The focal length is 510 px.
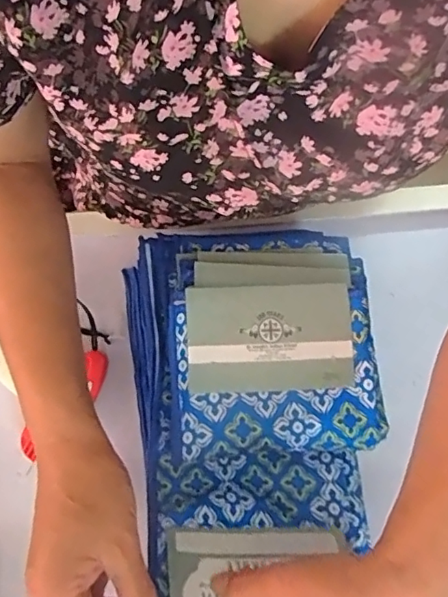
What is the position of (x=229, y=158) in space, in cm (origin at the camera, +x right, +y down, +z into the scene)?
(0.3, -7.5, 26.4)

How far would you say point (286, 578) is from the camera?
0.315m

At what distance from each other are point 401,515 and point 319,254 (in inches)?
7.48

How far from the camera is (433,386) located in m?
0.346

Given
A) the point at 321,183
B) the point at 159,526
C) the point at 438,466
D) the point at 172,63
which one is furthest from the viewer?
the point at 159,526

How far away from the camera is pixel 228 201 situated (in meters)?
0.290

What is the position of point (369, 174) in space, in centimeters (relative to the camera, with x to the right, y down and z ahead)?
(7.7, -6.8, 27.5)

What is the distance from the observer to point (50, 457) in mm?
313

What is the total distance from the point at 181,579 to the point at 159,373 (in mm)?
127

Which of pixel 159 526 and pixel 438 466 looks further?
pixel 159 526

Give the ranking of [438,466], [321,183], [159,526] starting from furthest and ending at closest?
[159,526], [438,466], [321,183]

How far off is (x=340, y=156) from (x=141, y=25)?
12.5cm

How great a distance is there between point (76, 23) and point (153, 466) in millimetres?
315

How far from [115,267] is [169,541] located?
0.742 ft

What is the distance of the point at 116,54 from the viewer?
0.207 m

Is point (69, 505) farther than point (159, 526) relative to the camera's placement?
No

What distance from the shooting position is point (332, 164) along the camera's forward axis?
0.272 metres

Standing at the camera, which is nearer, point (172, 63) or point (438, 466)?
point (172, 63)

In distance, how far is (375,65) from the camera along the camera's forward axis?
22.5 centimetres

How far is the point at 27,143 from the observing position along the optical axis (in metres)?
0.334

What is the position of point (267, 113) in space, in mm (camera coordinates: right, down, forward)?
(23, -95, 253)

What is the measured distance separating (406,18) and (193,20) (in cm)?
8.7

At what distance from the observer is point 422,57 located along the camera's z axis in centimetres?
21.3
